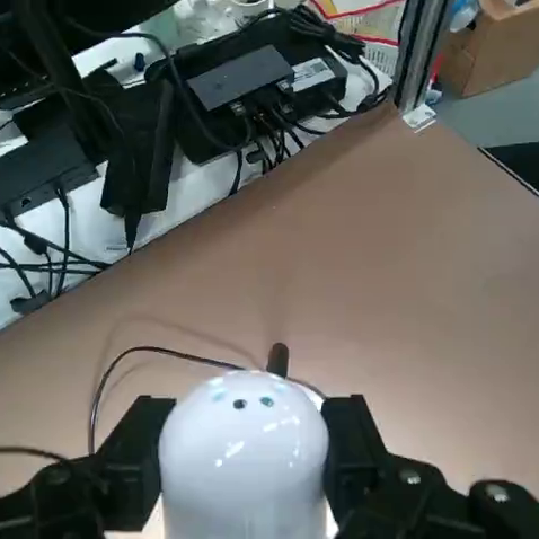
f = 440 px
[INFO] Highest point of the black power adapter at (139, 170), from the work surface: 7.7 centimeters
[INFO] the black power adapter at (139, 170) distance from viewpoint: 55.2 centimeters
